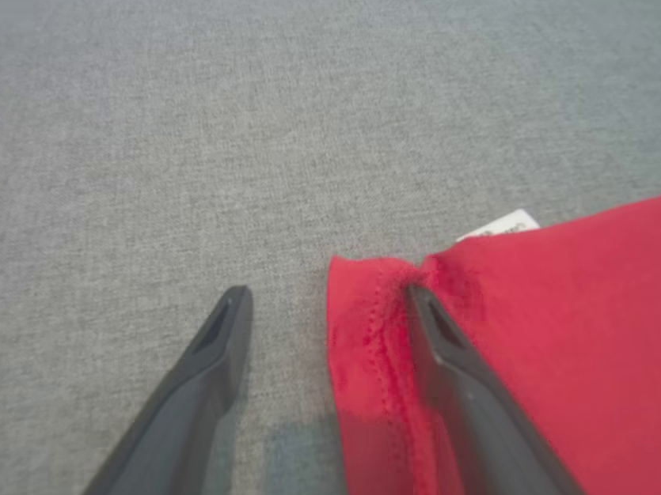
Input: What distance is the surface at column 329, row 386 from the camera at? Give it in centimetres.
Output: Close to 9.8 centimetres.
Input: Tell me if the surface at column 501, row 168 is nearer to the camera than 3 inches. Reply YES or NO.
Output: NO.
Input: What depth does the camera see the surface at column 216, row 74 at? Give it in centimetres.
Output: It's about 15.6 centimetres away.
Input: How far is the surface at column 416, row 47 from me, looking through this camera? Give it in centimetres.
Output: 16.6 centimetres from the camera.
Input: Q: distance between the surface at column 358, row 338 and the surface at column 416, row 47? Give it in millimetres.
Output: 131 millimetres or so.
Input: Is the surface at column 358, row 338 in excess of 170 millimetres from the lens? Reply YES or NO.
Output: NO.
